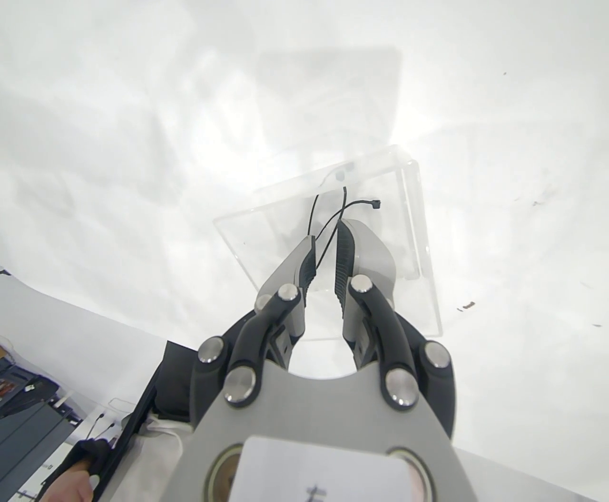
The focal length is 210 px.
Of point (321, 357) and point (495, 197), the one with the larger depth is point (321, 357).
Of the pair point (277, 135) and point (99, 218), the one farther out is point (99, 218).
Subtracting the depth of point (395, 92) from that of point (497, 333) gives 0.057 metres.
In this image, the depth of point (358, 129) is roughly 0.108 metres.
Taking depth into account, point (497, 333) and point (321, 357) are 0.153 metres apart.
